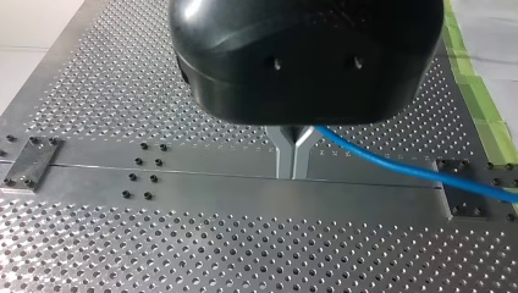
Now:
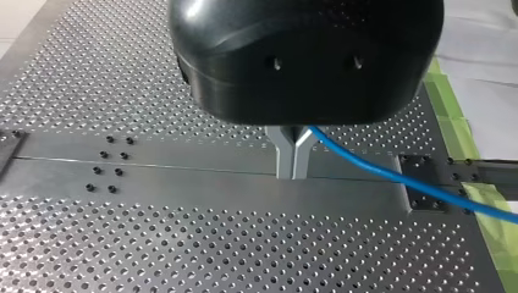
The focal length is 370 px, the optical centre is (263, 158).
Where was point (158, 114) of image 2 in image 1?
[190, 120]
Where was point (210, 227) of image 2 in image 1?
[246, 234]
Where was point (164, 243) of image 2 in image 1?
[201, 250]
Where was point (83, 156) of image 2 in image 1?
[119, 163]
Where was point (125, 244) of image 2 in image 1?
[162, 251]
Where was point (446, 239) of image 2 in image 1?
[490, 248]
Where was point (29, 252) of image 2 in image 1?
[69, 259]
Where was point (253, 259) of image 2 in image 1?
[291, 267]
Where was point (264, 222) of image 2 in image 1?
[300, 230]
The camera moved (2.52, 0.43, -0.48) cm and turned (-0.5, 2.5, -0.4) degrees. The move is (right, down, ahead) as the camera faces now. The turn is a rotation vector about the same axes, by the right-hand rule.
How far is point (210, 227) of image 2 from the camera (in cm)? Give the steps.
In image 1: (246, 234)
Lens distortion: small
Corrected for the turn = (246, 234) rotated by (0.5, -2.5, 0.4) degrees = (229, 231)
Parallax in x = 229 - 210 = 19 px
Pixels from centre = 229 - 263 = -34 px
Depth = (focal length * move right - pixels from centre * move ahead) / parallax = (370 * 2.52 - (-34) * (-0.48)) / 19 = (932.4 - 16.32) / 19 = 916.08 / 19 = 48.2 cm
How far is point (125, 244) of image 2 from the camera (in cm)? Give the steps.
In image 1: (162, 251)
Lens distortion: small
Corrected for the turn = (162, 251) rotated by (0.5, -2.5, 0.4) degrees = (144, 248)
Parallax in x = 144 - 125 = 19 px
Pixels from centre = 144 - 263 = -119 px
Depth = (focal length * move right - pixels from centre * move ahead) / parallax = (370 * 2.52 - (-119) * (-0.48)) / 19 = (932.4 - 57.12) / 19 = 875.28 / 19 = 46.1 cm
